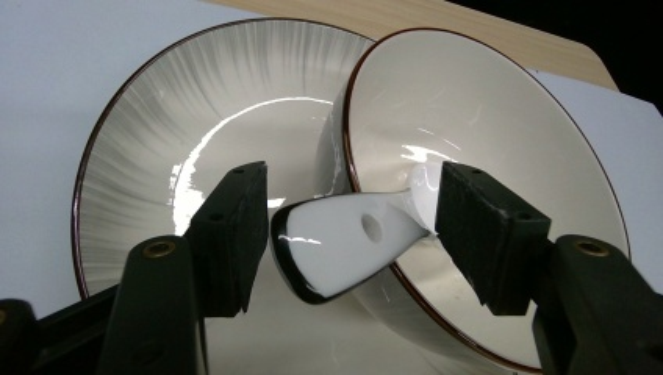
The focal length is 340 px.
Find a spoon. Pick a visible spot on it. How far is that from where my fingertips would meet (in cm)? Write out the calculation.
Where the fingertips would meet: pixel (360, 210), depth ≈ 11.4 cm
Spoon: pixel (341, 235), depth ≈ 6.1 cm
Ahead = object depth - fingertip depth = 6.1 - 11.4 = -5.3 cm
Right of the fingertips ≈ -0.8 cm
Down from the fingertips ≈ 0.1 cm
Distance = √(ahead² + right² + down²) = √((-5.3)² + (-0.8)² + 0.1²) = 5.4 cm
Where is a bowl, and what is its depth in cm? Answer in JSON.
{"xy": [438, 103], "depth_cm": 14.2}
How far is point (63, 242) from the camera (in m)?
0.118
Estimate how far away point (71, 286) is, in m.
0.114
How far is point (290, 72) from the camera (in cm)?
16.9
